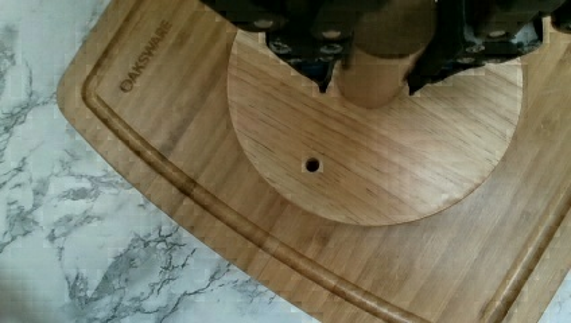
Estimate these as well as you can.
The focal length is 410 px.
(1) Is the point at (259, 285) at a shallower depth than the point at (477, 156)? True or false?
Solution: False
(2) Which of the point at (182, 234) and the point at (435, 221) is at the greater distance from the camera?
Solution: The point at (182, 234)
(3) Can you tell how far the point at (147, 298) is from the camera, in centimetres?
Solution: 25.0 cm
